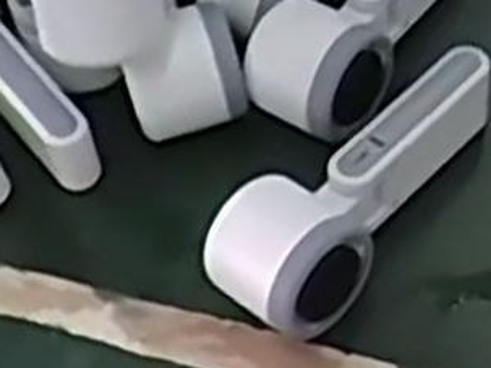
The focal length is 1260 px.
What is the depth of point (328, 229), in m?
0.56
